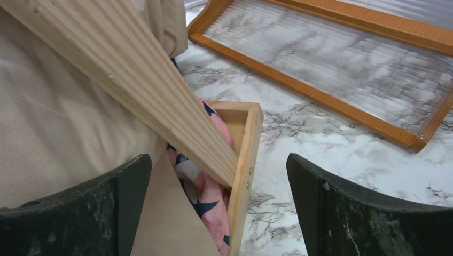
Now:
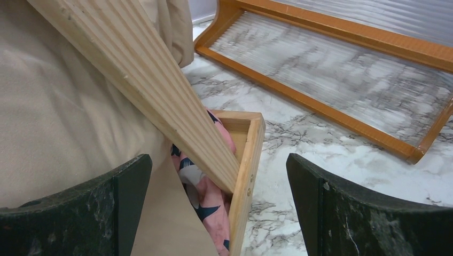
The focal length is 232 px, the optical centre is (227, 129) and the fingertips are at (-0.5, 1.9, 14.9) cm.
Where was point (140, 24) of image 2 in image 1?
[124, 15]
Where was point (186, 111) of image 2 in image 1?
[179, 109]
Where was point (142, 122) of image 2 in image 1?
[133, 123]
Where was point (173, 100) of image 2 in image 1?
[165, 97]
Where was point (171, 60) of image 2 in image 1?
[161, 53]
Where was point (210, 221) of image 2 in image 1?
[209, 216]
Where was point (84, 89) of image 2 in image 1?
[64, 92]
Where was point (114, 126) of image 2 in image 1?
[101, 131]
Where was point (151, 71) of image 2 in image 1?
[139, 68]
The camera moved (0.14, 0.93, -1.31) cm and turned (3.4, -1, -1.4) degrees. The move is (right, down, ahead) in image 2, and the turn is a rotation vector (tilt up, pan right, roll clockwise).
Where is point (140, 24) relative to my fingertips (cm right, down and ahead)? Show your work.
Match in image 1: (124, 15)
Lens distortion: small
Corrected for the turn = (124, 15) rotated by (-3.4, 1, 1.4) degrees = (134, 30)
Shift in x = 134 - 140 = -6 px, too small to triangulate
Depth by eye ≈ 14.5 cm
Right of the camera = (x - centre x) · depth / focal length = (140 - 227) · 14.5 / 232 = -5.4 cm
Down from the camera = (y - centre y) · depth / focal length = (24 - 129) · 14.5 / 232 = -6.6 cm
Offset = (right, down, depth) - fingertips = (-5.4, -6.6, 14.5) - (-0.5, 1.9, 14.9) = (-4.9, -8.5, -0.4) cm
Between the fingers? no
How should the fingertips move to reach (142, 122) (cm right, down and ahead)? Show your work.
Match in image 1: (133, 123)
Lens distortion: small
Corrected for the turn = (133, 123) rotated by (-3.4, 1, 1.4) degrees = (138, 135)
Shift in y = 135 - 122 = 13 px
Pixels from centre = 135 - 129 = 6 px
Depth = (focal length · move down - pixels from centre · move ahead) / shift = (232 · 0.93 - 6 · (-1.31)) / 13 = (215.76 - (-7.86)) / 13 = 223.62 / 13 = 17.2 cm
Right of the camera = (x - centre x) · depth / focal length = (142 - 227) · 17.2 / 232 = -6.3 cm
Down from the camera = (y - centre y) · depth / focal length = (122 - 129) · 17.2 / 232 = -0.5 cm
Offset = (right, down, depth) - fingertips = (-6.3, -0.5, 17.2) - (-0.5, 1.9, 14.9) = (-5.8, -2.4, 2.3) cm
Between the fingers? no
